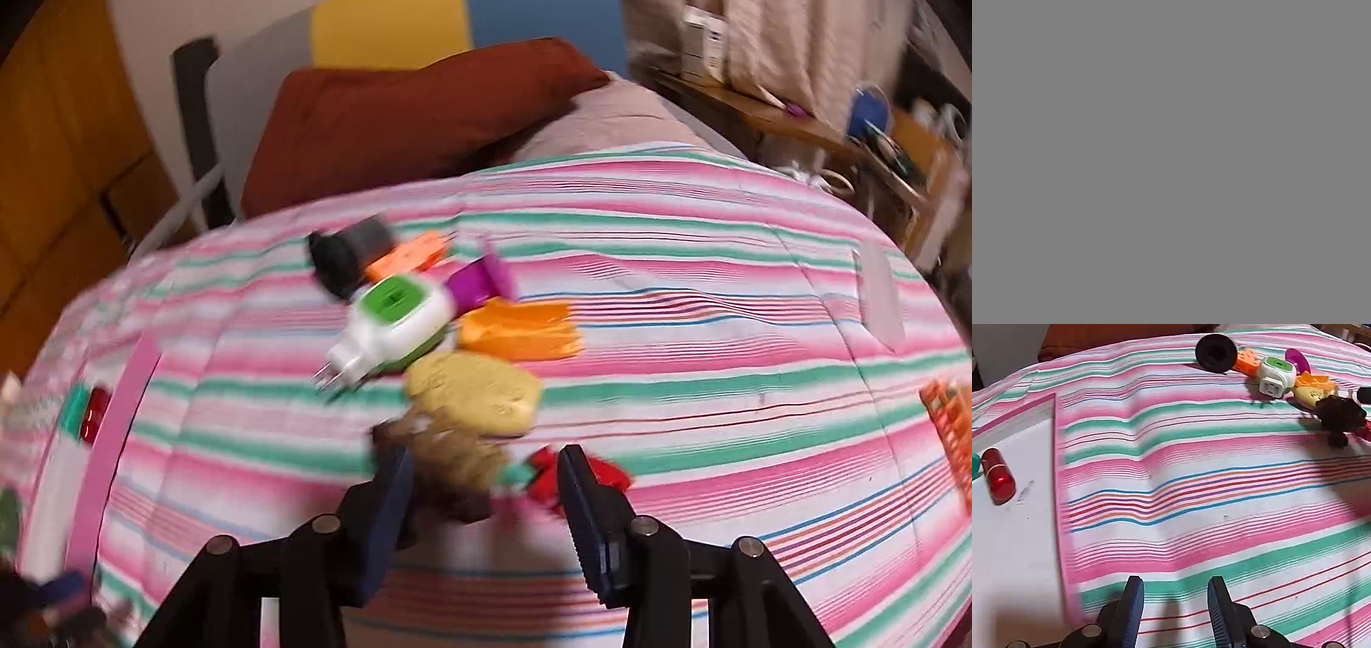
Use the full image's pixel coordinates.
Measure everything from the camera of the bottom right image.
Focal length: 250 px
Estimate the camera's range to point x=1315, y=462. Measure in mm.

That's 217 millimeters.

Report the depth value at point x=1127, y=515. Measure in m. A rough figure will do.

I'd estimate 0.18 meters.

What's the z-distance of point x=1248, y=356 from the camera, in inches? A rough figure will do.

The camera is 13 inches from point x=1248, y=356.

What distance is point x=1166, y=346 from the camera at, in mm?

Point x=1166, y=346 sits about 392 millimeters away.

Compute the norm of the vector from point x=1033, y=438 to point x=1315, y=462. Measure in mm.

Roughly 295 millimeters in a straight line.

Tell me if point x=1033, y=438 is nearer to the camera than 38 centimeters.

Yes.

